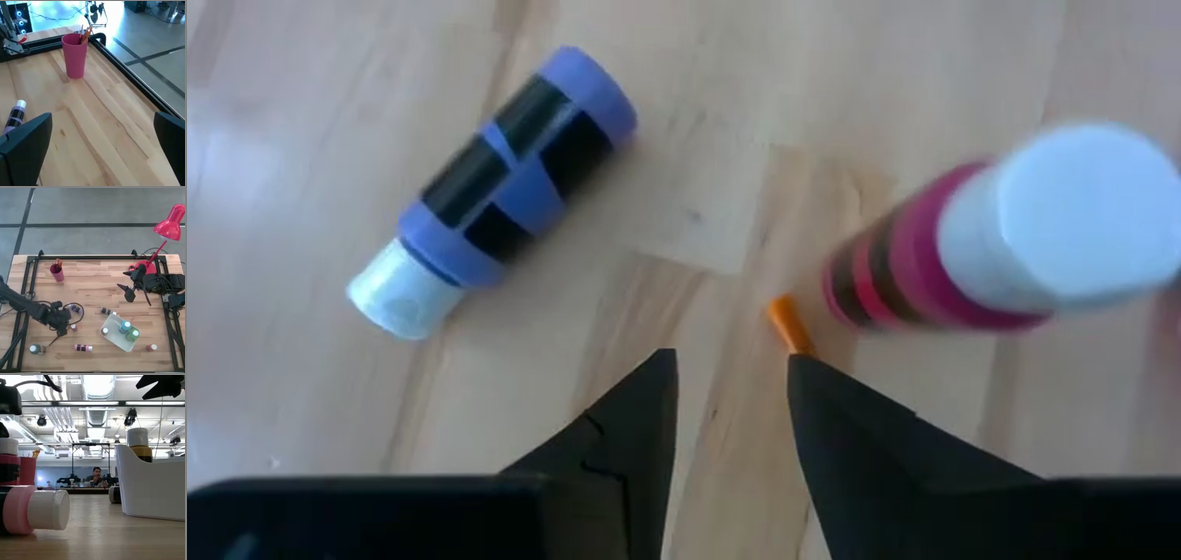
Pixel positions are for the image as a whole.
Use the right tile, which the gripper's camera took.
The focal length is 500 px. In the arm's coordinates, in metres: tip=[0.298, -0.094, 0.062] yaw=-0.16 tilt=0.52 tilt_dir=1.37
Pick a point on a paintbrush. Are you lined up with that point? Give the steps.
Paintbrush: pixel (789, 323)
Going straight down, the gripper lands at: (717, 370)
Error right in the picture ≈ 0.024 m
Error up in the picture ≈ 0.015 m
Picture right, in the arm's axes = (cos(yaw), sin(yaw)) = (cos(-0.16), sin(-0.16)) = (0.987, -0.159)
Picture up, in the arm's axes = (-sin(yaw), cos(yaw)) = (0.159, 0.987)
Move = error right · picture right + error up · picture up = 0.024 · (0.987, -0.159) + 0.015 · (0.159, 0.987) = (0.026, 0.011) m
Goal = tip + move = (0.298, -0.094) + (0.026, 0.011) = (0.324, -0.083) m
Distance to move = √(0.026² + 0.011²) = 0.028 m
Lined up (within 0.02 m)? 0.028 ≥ 0.02, so no
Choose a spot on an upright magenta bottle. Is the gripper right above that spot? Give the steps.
Upright magenta bottle: pixel (1012, 234)
Going straight down, the gripper lands at: (717, 370)
Error right in the picture ≈ 0.034 m
Error up in the picture ≈ 0.020 m
Picture right, in the arm's axes = (cos(yaw), sin(yaw)) = (cos(-0.16), sin(-0.16)) = (0.987, -0.159)
Picture up, in the arm's axes = (-sin(yaw), cos(yaw)) = (0.159, 0.987)
Move = error right · picture right + error up · picture up = 0.034 · (0.987, -0.159) + 0.020 · (0.159, 0.987) = (0.037, 0.014) m
Goal = tip + move = (0.298, -0.094) + (0.037, 0.014) = (0.335, -0.080) m
Distance to move = √(0.037² + 0.014²) = 0.040 m
Lined up (within 0.02 m)? 0.040 ≥ 0.02, so no
